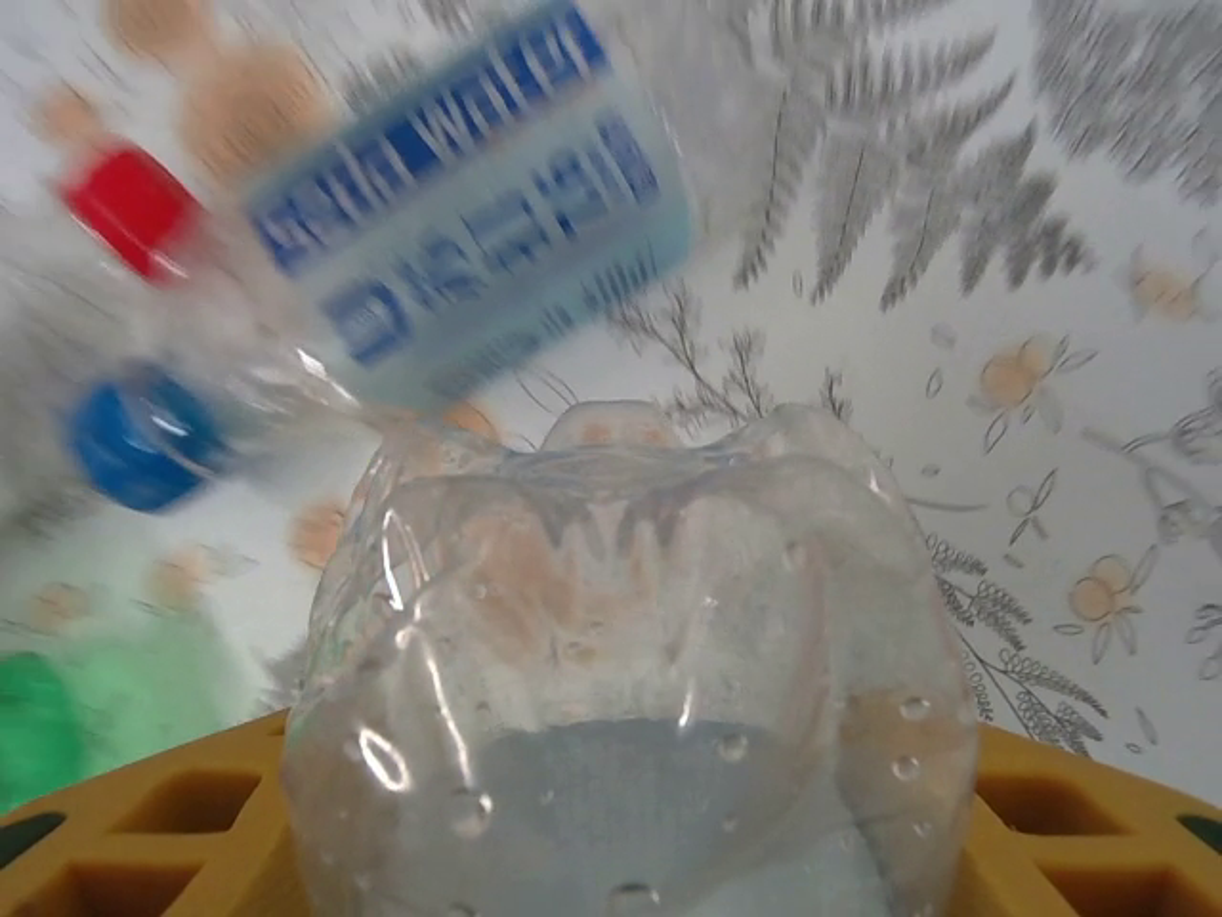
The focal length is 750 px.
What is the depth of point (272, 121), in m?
0.204
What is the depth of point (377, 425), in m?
0.197
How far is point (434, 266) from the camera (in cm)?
14.1
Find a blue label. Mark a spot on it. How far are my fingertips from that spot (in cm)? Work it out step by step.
Where the fingertips would meet: pixel (617, 731), depth ≈ 9.4 cm
Blue label: pixel (506, 199), depth ≈ 13.9 cm
Ahead = object depth − fingertip depth = 13.9 − 9.4 = 4.5 cm
Right of the fingertips ≈ -2.0 cm
Down from the fingertips ≈ -8.2 cm
Total distance = √(ahead² + right² + down²) = √(4.5² + (-2.0)² + (-8.2)²) = 9.6 cm
